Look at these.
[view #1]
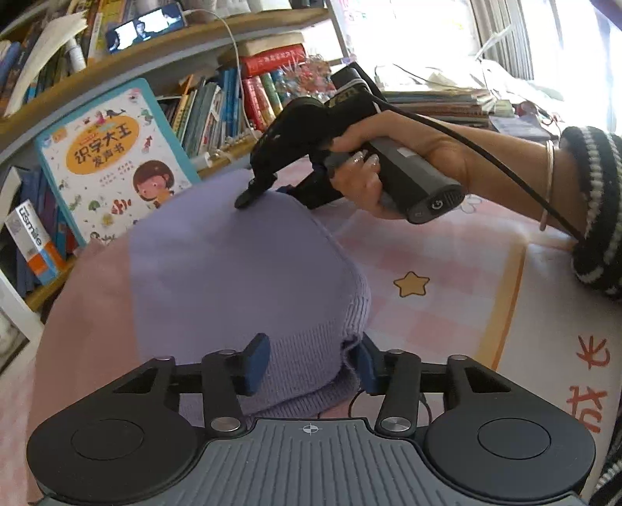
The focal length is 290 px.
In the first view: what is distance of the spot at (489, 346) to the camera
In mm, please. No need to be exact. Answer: 141 millimeters.
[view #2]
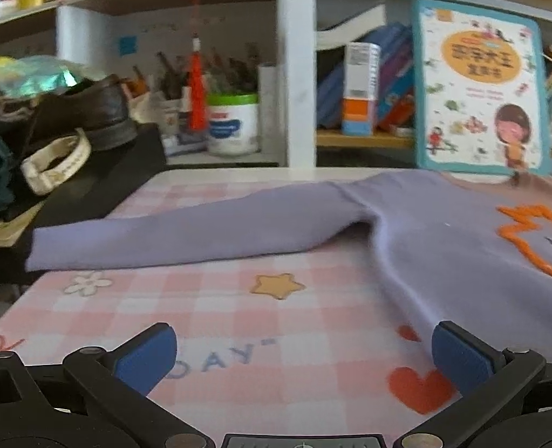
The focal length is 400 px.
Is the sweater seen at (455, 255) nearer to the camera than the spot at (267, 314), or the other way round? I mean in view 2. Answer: The spot at (267, 314).
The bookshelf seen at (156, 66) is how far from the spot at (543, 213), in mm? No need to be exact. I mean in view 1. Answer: 691 millimeters.
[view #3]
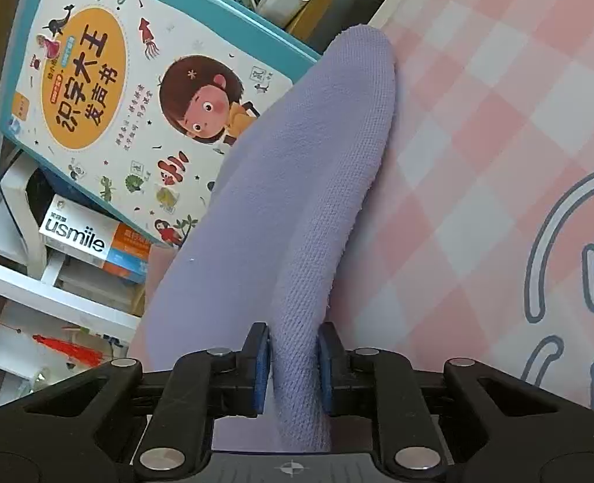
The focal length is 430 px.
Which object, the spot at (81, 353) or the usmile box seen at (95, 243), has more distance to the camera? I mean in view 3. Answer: The spot at (81, 353).
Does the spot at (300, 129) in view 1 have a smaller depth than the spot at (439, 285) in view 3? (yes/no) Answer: No.
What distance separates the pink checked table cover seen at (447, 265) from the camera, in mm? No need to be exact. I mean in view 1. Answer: 201 millimeters.
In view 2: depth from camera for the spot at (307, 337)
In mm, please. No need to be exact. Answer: 219 millimeters.
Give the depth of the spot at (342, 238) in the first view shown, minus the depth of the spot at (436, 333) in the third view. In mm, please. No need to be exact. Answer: 130 millimeters.
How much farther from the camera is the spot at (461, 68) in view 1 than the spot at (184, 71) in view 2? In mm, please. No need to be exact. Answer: 661 millimeters.
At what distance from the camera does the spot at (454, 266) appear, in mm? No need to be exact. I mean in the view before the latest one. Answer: 272 millimeters.
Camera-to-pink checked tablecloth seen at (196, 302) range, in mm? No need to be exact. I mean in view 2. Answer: 256 millimeters.
